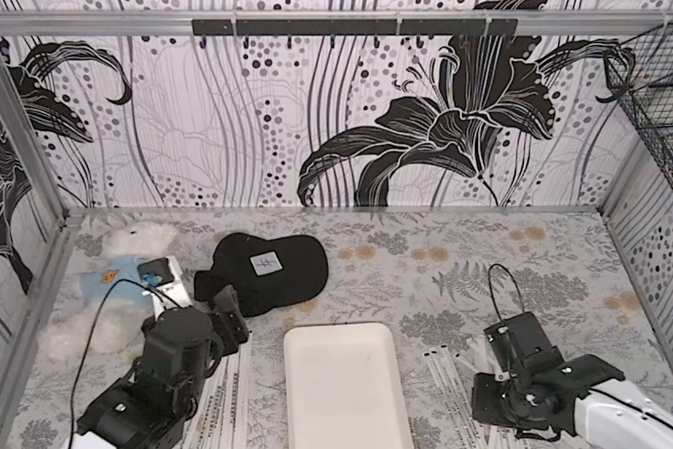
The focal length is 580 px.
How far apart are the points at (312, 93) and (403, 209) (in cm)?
34.0
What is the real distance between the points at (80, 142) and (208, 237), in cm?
30.9
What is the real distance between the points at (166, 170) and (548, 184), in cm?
81.1
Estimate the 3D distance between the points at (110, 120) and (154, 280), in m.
0.571
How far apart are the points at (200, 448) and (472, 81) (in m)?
0.794
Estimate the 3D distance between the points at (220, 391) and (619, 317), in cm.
73.6
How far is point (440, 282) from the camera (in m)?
1.115
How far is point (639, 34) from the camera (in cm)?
95.2
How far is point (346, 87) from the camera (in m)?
1.065
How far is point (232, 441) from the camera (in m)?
0.916
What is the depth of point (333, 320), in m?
1.067
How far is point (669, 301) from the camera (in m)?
1.091
